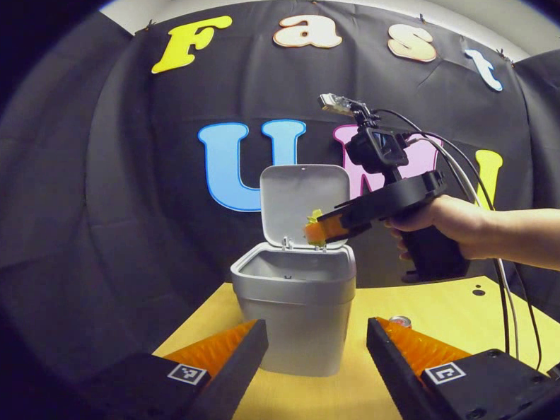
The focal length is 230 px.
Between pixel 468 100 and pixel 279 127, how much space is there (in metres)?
0.67

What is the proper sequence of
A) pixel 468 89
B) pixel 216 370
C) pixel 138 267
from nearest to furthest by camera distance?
1. pixel 216 370
2. pixel 468 89
3. pixel 138 267

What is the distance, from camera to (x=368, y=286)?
75.9 cm

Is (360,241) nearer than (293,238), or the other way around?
(293,238)

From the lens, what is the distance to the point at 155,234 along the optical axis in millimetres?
787

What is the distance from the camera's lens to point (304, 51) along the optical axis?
0.55 meters

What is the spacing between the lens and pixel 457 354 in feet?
0.19

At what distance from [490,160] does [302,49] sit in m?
0.79

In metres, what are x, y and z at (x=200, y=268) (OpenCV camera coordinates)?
(-0.319, 0.252, 0.822)

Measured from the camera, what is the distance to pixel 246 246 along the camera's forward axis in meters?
0.76

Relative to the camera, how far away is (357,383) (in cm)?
32.1

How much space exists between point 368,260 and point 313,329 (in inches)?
18.61

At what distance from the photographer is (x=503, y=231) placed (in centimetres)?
12.1

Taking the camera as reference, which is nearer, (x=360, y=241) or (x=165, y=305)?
(x=360, y=241)

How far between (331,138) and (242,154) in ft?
0.89

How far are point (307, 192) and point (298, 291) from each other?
24.3 cm

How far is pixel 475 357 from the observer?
0.149ft

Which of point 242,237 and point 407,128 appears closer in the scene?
point 407,128

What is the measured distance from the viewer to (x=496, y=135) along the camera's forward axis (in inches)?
19.30

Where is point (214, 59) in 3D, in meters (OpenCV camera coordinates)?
(-0.249, -0.570, 0.580)

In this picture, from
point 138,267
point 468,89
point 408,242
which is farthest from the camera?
point 138,267

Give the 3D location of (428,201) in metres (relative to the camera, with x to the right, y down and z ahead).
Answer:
(0.134, -0.010, 0.173)

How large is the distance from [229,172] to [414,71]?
71.4 centimetres
